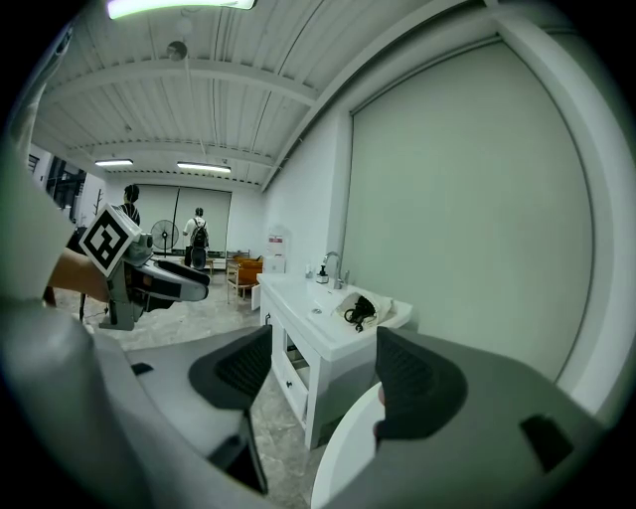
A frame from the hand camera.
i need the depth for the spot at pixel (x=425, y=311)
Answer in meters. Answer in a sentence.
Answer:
The range from the camera to the spot at pixel (x=425, y=311) is 0.691m.
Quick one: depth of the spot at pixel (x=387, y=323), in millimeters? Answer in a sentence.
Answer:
The camera sees the spot at pixel (x=387, y=323) at a depth of 546mm.
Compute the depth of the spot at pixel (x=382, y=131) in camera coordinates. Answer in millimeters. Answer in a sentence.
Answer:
Seen from the camera, the spot at pixel (x=382, y=131) lies at a depth of 995mm.
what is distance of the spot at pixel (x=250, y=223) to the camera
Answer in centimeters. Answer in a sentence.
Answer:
The spot at pixel (x=250, y=223) has a depth from the camera of 442.0cm.
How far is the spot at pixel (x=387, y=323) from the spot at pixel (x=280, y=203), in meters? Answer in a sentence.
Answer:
Measured point to point, the spot at pixel (x=387, y=323) and the spot at pixel (x=280, y=203) are 2.739m apart.
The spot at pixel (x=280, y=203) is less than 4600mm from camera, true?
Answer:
Yes
